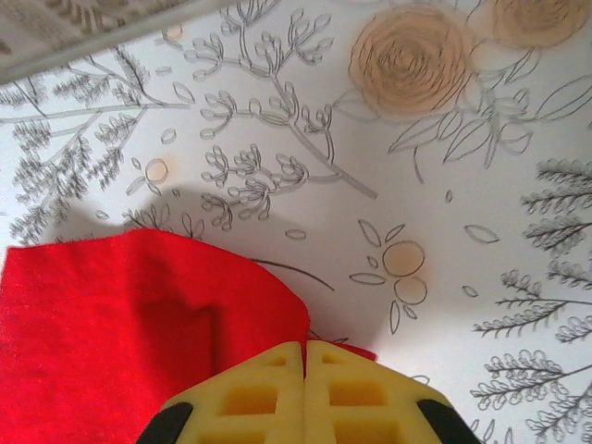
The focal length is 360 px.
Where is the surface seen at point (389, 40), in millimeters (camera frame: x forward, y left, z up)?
(121, -31, 61)

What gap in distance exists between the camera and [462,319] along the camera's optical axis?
0.355 feet

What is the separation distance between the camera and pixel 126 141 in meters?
0.14

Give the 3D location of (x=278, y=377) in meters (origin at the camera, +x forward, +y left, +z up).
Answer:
(0.072, 0.004, -0.031)

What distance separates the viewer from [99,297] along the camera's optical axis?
0.13m

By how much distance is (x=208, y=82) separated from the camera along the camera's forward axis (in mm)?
134

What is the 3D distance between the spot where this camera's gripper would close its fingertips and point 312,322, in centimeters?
2.5

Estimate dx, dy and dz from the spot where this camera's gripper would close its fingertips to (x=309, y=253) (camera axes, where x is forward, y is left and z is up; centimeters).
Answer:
(2.7, -0.2, 2.5)

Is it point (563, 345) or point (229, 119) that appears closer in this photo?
point (563, 345)

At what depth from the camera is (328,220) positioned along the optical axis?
120 mm

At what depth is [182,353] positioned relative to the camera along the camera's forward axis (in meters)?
0.12

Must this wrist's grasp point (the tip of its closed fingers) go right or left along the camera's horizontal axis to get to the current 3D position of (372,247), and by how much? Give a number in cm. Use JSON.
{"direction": "right", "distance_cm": 2.2}

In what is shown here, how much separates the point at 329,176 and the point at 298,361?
0.06m

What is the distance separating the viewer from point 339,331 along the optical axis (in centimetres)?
11.6

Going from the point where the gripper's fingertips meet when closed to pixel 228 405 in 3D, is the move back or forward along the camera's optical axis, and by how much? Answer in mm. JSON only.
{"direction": "back", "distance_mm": 26}

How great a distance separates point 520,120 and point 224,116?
0.10m

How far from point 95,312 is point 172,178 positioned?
0.06 metres

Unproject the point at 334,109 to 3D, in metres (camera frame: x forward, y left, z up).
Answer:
(0.123, -0.012, 0.038)

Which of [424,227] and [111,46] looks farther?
[111,46]

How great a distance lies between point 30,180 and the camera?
0.15 m

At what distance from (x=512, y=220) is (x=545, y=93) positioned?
4.0 centimetres

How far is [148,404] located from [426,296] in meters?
0.10

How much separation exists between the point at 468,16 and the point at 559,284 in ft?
0.29

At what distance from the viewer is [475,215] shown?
11.0cm

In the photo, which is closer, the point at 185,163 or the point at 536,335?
the point at 536,335
